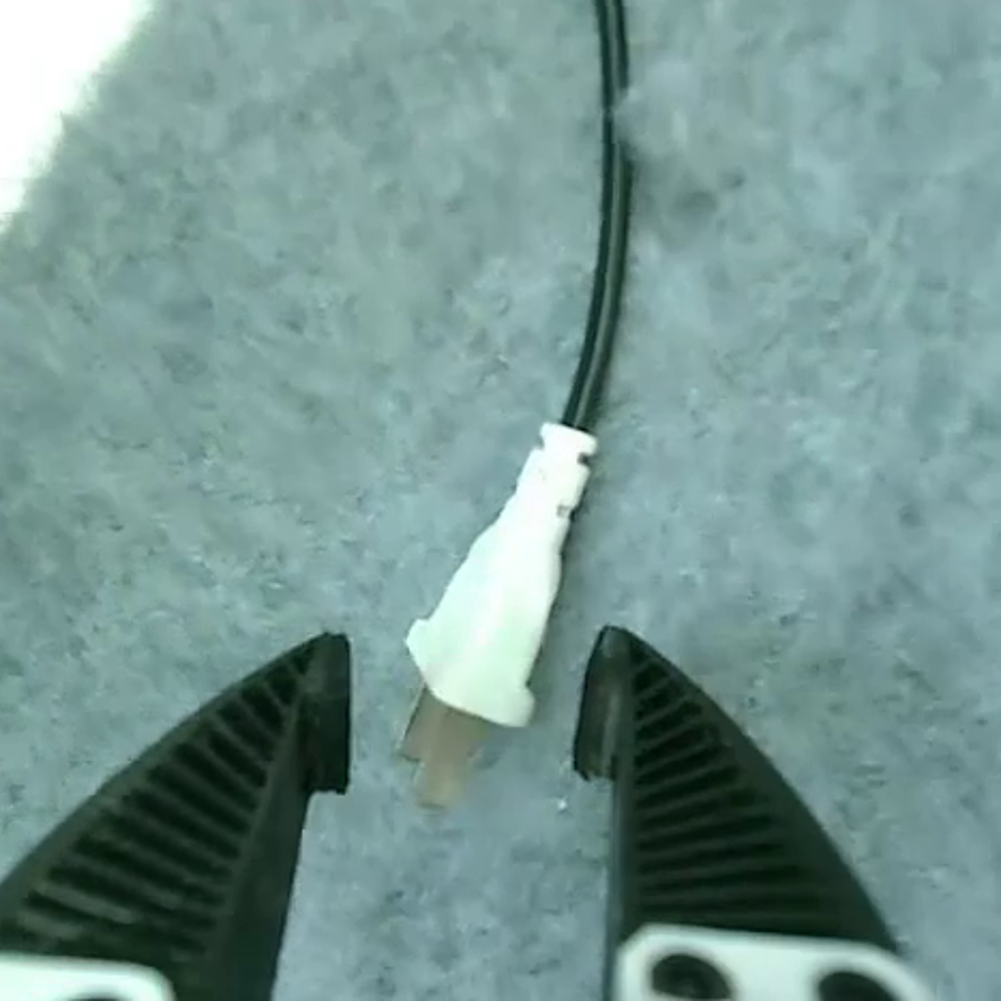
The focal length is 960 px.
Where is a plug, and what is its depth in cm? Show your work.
Position in the image: (474, 648)
Opposite edges: (440, 601), (546, 627)
Size in pixels = sqrt((546 - 440)^2 + (627 - 601)^2) = 109 px
True size ≈ 1.5 cm
Depth = focal length * true size / size in pixels = 960 * 1.5 / 109 = 13.2 cm
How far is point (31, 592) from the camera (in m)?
0.150
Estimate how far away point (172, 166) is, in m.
0.132
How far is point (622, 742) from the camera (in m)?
0.107
